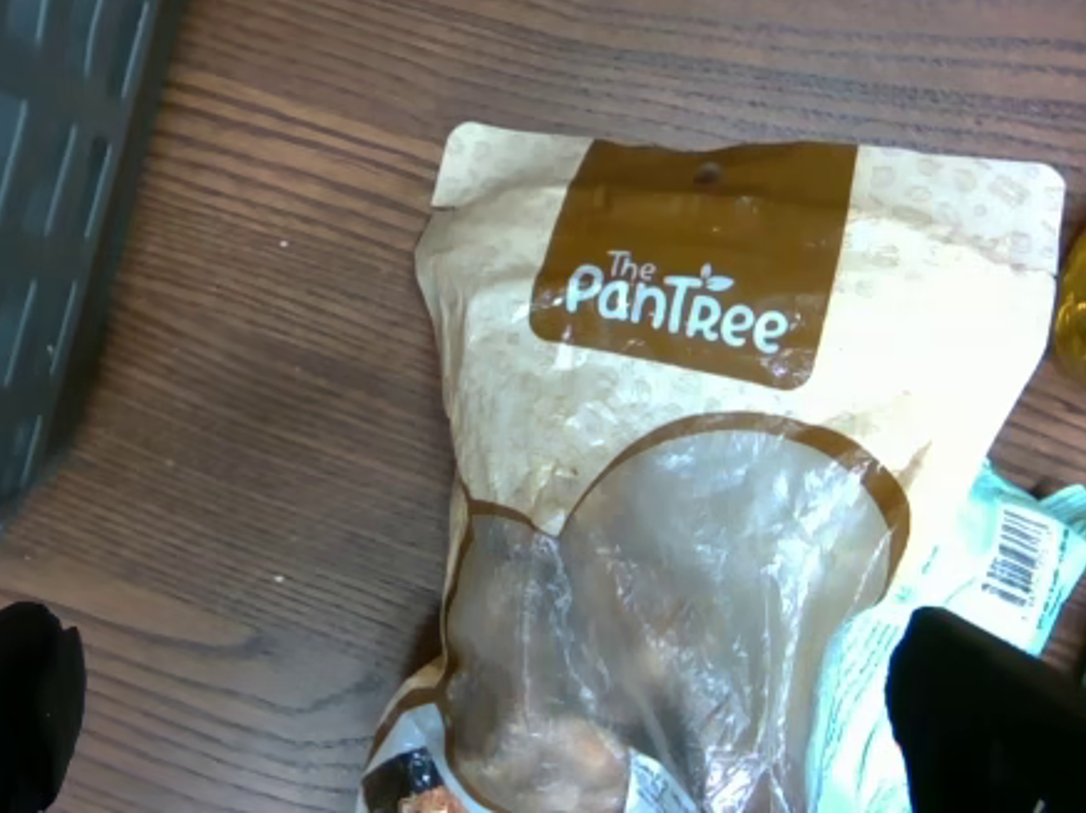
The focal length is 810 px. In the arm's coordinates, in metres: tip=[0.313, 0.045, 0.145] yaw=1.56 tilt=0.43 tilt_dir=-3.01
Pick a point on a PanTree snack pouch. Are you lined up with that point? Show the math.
PanTree snack pouch: at (744, 319)
Where the gripper would land: (482, 486)
Gap right in the image ≈ 0.063 m
Gap up in the image ≈ 0.043 m
Image right, in the arm's axes = (cos(yaw), sin(yaw)) = (cos(1.56), sin(1.56)) = (0.011, 1.000)
Image up, in the arm's axes = (-sin(yaw), cos(yaw)) = (-1.000, 0.011)
Move = gap right × image right + gap up × image up = 0.063 × (0.011, 1.000) + 0.043 × (-1.000, 0.011) = (-0.042, 0.063) m
New position = tip + move = (0.313, 0.045) + (-0.042, 0.063) = (0.271, 0.108) m
Distance to move = √((-0.042)² + 0.063²) = 0.076 m
Lined up (within 0.02 m)? 0.076 ≥ 0.02, so no
